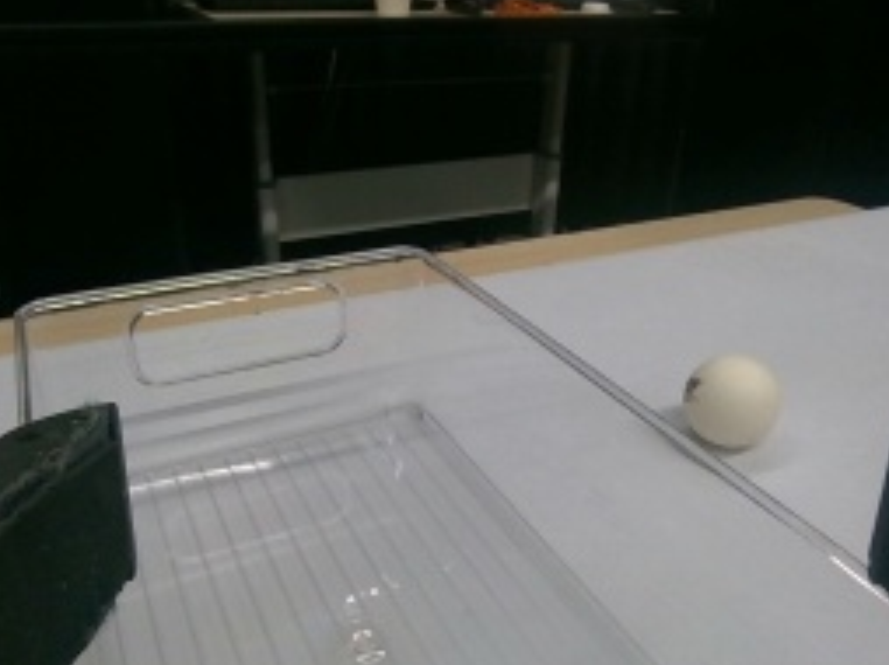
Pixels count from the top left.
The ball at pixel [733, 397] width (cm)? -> 4.0 cm.
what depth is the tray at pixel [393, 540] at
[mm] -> 287 mm.
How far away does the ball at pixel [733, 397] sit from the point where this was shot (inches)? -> 12.6 in.
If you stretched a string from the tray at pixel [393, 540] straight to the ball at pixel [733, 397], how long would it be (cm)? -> 15.5 cm.
